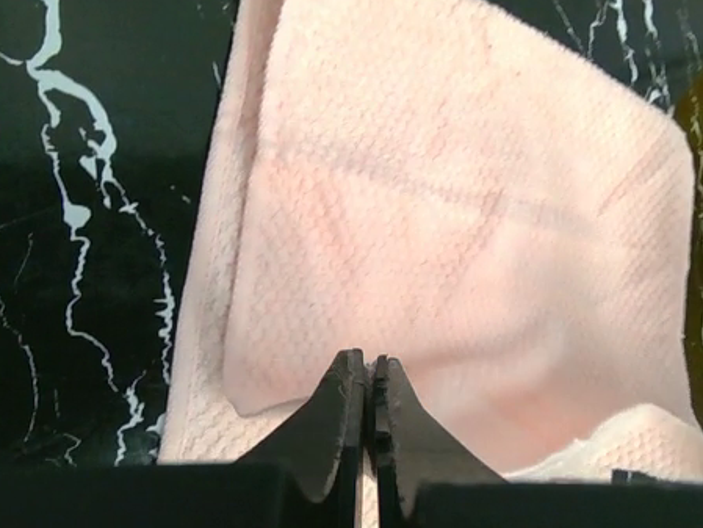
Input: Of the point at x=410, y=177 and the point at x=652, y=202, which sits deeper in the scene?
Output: The point at x=652, y=202.
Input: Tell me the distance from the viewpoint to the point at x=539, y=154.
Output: 0.287 m.
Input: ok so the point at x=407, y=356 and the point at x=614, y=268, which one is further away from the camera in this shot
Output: The point at x=614, y=268.
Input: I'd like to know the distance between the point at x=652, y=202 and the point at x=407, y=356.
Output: 0.182 m.
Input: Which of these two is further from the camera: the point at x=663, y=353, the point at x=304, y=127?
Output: The point at x=663, y=353.
